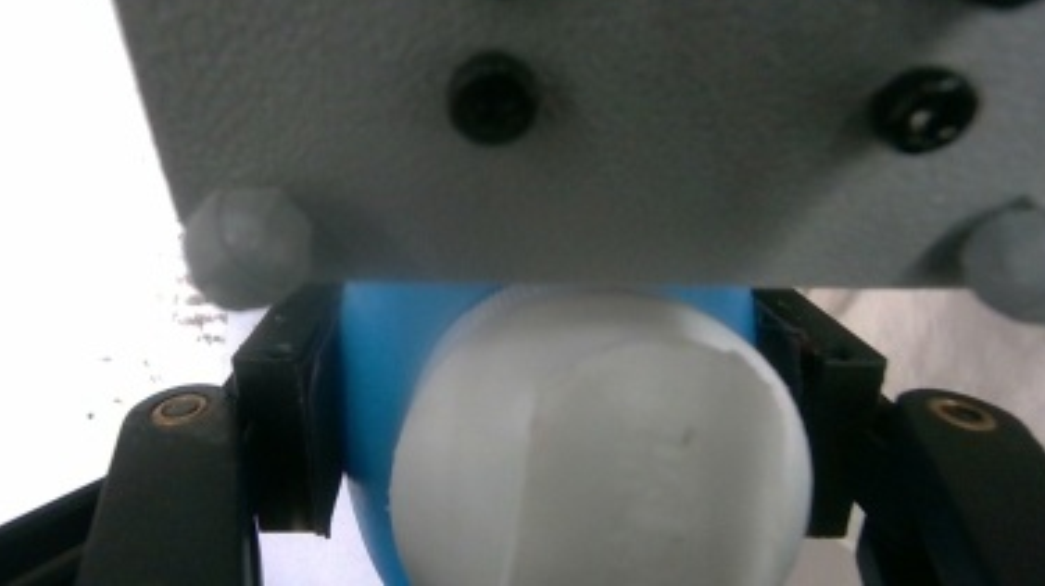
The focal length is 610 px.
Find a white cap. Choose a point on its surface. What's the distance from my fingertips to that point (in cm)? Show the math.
Where the fingertips would meet: pixel (521, 293), depth ~ 11.4 cm
White cap: pixel (601, 462), depth ~ 5.3 cm
Forward = object depth - fingertip depth = 5.3 - 11.4 = -6.1 cm
Right of the fingertips ~ 0.2 cm
Down from the fingertips ~ 1.1 cm
Total distance = sqrt(forward**2 + right**2 + down**2) = sqrt((-6.1)**2 + 0.2**2 + 1.1**2) = 6.2 cm
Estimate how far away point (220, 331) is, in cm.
32.7
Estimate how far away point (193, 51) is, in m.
0.04
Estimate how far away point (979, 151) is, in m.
0.05
